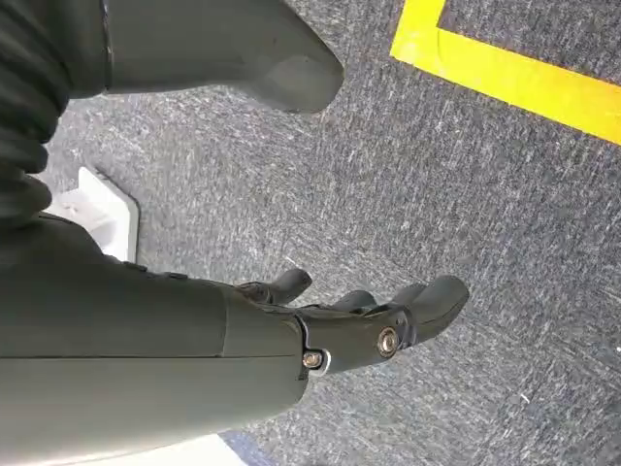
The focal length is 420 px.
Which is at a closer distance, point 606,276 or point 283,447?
point 606,276

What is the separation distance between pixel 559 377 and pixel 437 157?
0.406 metres

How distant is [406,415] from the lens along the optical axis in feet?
2.829

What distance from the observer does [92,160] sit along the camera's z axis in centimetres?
137.6

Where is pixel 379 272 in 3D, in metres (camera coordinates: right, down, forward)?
(0.135, 0.076, 0.805)

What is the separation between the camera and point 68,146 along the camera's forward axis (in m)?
1.445

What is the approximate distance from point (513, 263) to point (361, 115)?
1.179 feet

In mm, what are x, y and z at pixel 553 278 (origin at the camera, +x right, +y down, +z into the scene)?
(369, 68, 602)

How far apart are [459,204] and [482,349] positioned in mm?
261

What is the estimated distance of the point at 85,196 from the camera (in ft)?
4.366

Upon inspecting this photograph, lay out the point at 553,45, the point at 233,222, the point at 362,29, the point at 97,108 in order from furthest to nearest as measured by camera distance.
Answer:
the point at 97,108, the point at 233,222, the point at 362,29, the point at 553,45

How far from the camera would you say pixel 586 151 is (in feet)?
1.746

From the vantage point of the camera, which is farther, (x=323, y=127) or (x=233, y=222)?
(x=233, y=222)

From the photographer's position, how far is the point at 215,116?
0.971 m

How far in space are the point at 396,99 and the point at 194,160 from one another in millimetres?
569

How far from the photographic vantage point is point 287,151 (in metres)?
0.868

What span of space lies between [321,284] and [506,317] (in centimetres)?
38.5

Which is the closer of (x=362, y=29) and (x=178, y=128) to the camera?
(x=362, y=29)

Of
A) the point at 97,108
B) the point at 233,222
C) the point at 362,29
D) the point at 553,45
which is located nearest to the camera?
the point at 553,45

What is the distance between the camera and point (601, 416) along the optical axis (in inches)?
24.01

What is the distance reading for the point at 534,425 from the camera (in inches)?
27.00

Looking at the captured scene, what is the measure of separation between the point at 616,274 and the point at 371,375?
0.518m

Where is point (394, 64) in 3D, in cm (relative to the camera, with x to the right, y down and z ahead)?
(13.7, -27.4, 67.3)
